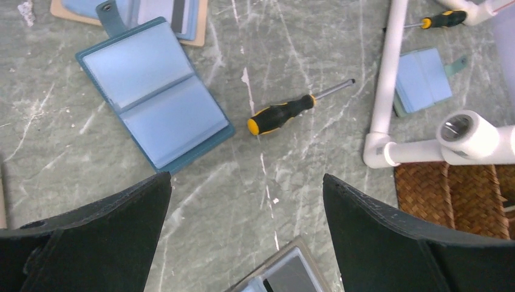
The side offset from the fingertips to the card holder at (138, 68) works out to 12 centimetres to the left.
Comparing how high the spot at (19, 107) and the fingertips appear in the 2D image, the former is higher.
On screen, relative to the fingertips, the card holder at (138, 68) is higher.
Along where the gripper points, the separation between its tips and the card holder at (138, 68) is 16 centimetres.
